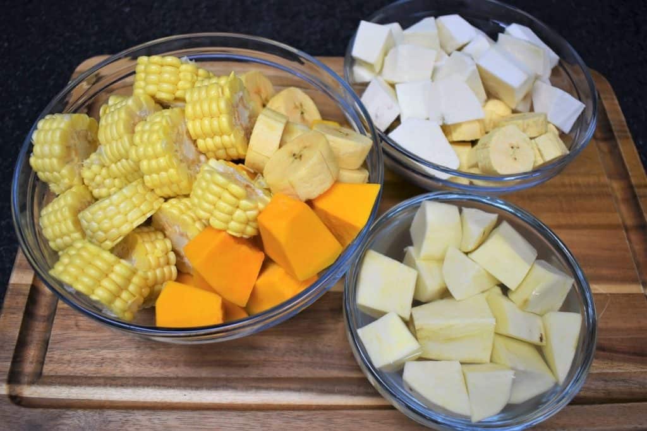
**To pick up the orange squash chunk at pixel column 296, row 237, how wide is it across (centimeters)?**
4.9cm

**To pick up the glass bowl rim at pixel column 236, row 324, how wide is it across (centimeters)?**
21.6cm

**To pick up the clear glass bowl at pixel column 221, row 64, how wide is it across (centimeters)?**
25.1cm

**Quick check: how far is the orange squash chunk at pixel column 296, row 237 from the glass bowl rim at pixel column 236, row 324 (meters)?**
0.061m

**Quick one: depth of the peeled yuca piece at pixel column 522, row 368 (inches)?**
19.5in

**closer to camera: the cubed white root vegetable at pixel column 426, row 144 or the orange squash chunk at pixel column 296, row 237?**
the orange squash chunk

